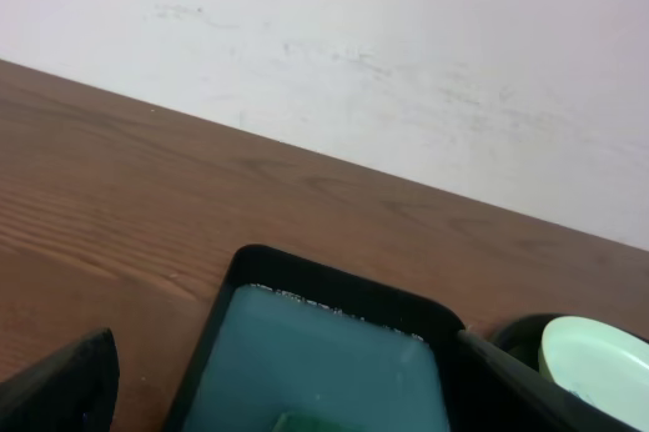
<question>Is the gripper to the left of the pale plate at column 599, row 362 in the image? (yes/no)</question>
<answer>Yes</answer>
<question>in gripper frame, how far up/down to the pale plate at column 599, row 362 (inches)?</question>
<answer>down 9.1</answer>
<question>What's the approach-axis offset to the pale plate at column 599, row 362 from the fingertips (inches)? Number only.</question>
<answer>8.3</answer>
